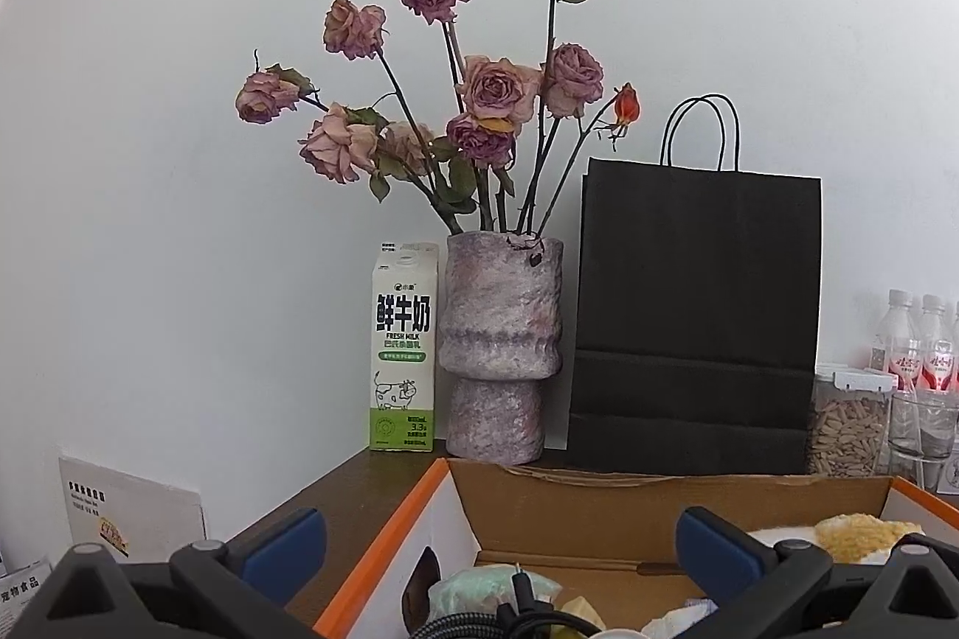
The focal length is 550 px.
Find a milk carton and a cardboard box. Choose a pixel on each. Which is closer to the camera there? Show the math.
Milk carton: at (404, 348), depth: about 59.6 cm
Cardboard box: at (581, 517), depth: about 35.1 cm
Compare the depths: 35.1 < 59.6
Closer to the camera: cardboard box
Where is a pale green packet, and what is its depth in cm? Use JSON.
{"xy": [478, 587], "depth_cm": 22.4}
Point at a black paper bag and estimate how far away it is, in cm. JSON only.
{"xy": [699, 326], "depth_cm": 52.7}
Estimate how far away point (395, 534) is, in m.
0.24
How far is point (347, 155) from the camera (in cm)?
45.3
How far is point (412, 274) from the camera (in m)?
0.59
